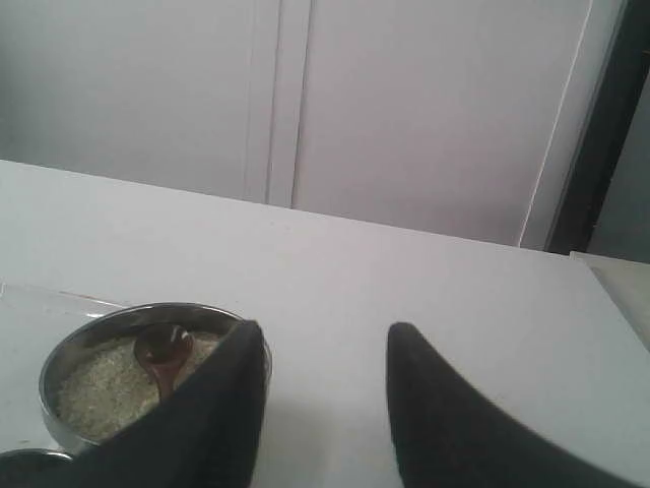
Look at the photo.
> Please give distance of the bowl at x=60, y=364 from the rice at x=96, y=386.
28 millimetres.
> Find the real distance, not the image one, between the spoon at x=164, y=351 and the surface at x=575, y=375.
382 millimetres.
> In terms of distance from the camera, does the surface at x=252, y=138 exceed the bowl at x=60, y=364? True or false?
True.
